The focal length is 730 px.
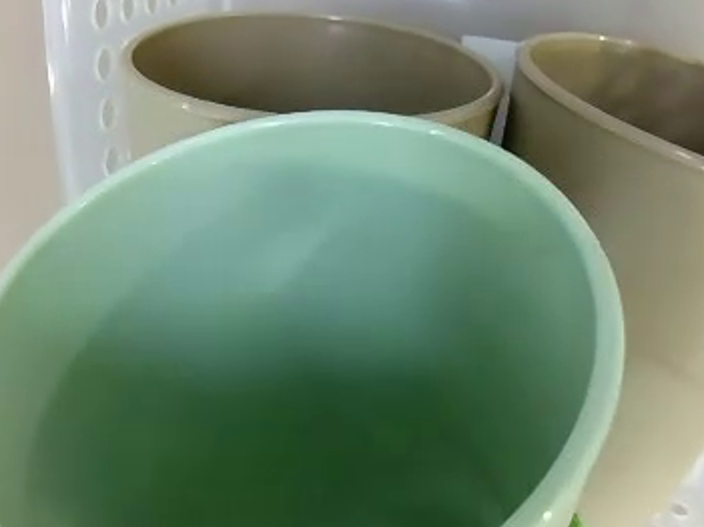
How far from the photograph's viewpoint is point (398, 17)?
224 millimetres

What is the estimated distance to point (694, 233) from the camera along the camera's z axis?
4.66 inches

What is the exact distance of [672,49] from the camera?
0.698 ft

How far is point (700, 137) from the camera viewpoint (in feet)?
0.563

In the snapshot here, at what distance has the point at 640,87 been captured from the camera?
17.4 centimetres

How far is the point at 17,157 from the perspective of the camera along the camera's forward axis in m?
0.258

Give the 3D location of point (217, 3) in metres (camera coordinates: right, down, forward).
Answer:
(-0.044, -0.086, 0.226)

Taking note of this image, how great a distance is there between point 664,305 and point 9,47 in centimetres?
23.8

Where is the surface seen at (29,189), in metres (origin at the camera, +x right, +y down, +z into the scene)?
(-0.125, -0.029, 0.261)

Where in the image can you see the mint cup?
[285, 379]

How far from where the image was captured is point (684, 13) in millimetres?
209

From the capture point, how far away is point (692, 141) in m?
0.174
